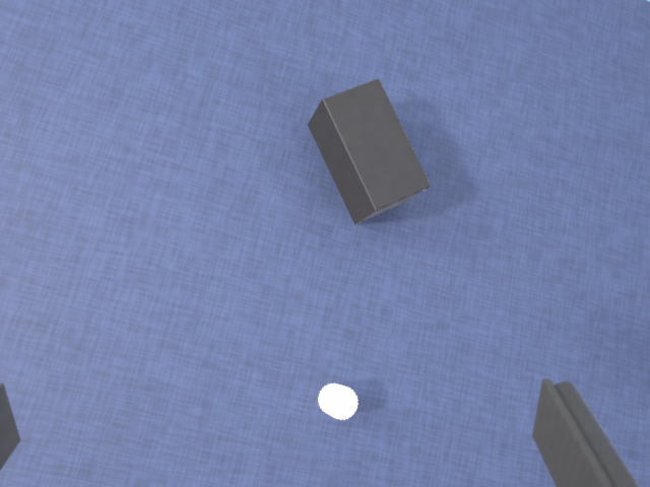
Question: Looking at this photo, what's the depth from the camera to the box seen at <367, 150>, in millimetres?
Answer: roughly 315 millimetres

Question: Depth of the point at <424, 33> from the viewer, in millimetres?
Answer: roughly 385 millimetres

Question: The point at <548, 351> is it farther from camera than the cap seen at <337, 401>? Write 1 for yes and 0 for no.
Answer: 1

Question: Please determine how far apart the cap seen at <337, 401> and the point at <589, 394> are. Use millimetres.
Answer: roughly 180 millimetres

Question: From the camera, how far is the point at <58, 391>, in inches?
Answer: roughly 11.6 inches

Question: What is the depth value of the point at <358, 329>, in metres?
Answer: roughly 0.340 metres

